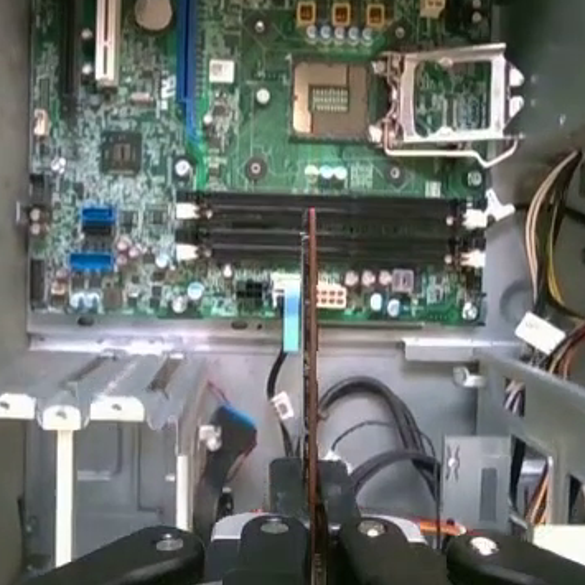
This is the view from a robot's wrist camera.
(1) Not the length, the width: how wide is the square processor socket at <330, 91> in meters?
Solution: Close to 0.039 m.
